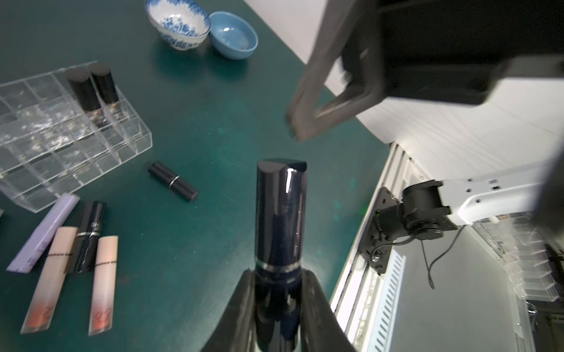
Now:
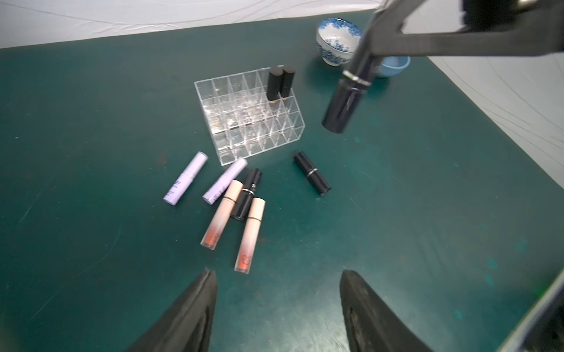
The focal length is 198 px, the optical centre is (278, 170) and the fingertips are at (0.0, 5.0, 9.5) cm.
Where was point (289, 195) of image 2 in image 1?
[152, 215]
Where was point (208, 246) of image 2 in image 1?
[35, 329]
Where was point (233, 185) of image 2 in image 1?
[61, 235]
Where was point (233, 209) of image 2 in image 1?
[68, 264]
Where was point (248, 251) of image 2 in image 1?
[104, 305]
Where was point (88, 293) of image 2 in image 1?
out of view
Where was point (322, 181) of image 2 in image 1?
[187, 187]
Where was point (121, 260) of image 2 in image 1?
out of view
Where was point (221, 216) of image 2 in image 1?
[49, 282]
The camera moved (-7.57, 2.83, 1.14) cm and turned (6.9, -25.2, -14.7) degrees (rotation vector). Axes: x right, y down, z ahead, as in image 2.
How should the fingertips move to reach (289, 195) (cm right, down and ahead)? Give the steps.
Match in image 1: (152, 215)
Lens distortion: small
Without the rotation = (152, 215) rotated by (-6.9, 25.2, 14.7) degrees = (242, 212)
Disparity in x = 242 − 289 = -47 px
Pixels from centre = 242 − 278 = -36 px
Depth = (focal length × move right − pixels from centre × move ahead) / disparity = (198 × (-7.57) − (-36) × 1.14) / (-47) = (-1498.86 − (-41.04)) / (-47) = -1457.82 / (-47) = 31.0 cm
Right of the camera ≈ 1.7 cm
Down from the camera ≈ 3.7 cm
From the fingertips = (right, down, depth) − fingertips = (1.7, 3.7, 31.0) − (0.0, 5.0, 9.5) = (1.7, -1.3, 21.5) cm
Is that point where the fingertips would close? no
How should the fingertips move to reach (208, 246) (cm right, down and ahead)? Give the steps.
Match in image 1: (35, 329)
Lens distortion: small
Without the rotation = (35, 329) rotated by (-6.9, 25.2, 14.7) degrees = (152, 266)
Disparity in x = 152 − 208 = -56 px
Pixels from centre = 152 − 278 = -126 px
Depth = (focal length × move right − pixels from centre × move ahead) / disparity = (198 × (-7.57) − (-126) × 1.14) / (-56) = (-1498.86 − (-143.64)) / (-56) = -1355.22 / (-56) = 24.2 cm
Right of the camera ≈ -8.7 cm
Down from the camera ≈ 8.8 cm
From the fingertips = (right, down, depth) − fingertips = (-8.7, 8.8, 24.2) − (0.0, 5.0, 9.5) = (-8.7, 3.8, 14.7) cm
Is that point where the fingertips would close? no
